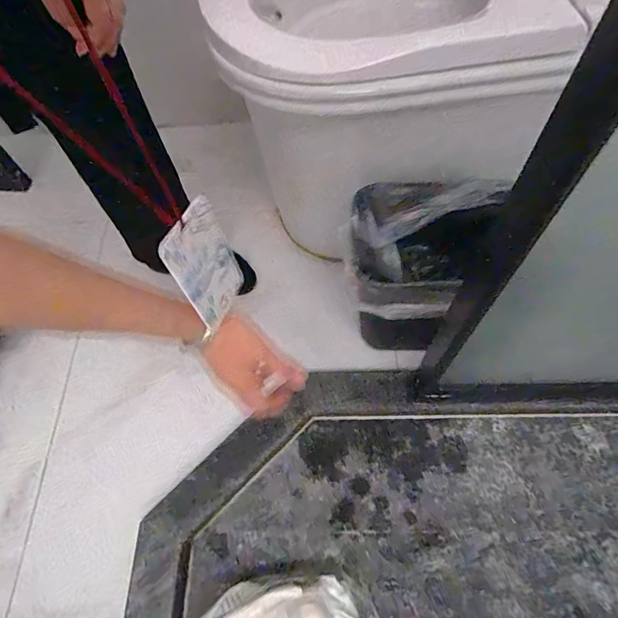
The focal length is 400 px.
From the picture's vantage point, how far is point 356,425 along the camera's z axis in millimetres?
635

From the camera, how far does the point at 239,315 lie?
400 millimetres

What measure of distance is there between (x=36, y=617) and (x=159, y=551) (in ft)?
0.74

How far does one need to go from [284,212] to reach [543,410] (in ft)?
1.82

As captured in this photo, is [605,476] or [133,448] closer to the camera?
[605,476]

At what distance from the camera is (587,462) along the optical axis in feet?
1.94

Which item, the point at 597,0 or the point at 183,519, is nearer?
the point at 597,0

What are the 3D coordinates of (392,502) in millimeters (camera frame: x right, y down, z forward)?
(122, 282, 587)

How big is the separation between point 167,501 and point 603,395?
25.71 inches

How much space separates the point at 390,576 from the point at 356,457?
0.519ft

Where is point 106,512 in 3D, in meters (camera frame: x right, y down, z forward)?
(-0.320, 0.323, 0.642)

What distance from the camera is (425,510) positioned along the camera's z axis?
22.85 inches

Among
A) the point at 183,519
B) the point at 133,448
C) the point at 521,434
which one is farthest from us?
the point at 133,448

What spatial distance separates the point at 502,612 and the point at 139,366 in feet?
2.15

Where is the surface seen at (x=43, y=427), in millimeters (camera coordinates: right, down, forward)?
(-443, 198, 678)

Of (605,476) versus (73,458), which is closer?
(605,476)

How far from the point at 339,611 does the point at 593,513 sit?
0.38 metres

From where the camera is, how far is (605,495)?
0.57 meters

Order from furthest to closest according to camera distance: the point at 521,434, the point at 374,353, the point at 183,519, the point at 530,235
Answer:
the point at 374,353
the point at 521,434
the point at 183,519
the point at 530,235

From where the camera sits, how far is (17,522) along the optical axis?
634mm

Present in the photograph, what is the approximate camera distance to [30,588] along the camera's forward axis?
59.5cm

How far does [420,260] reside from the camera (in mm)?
553

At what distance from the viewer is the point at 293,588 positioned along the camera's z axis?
1.593 ft
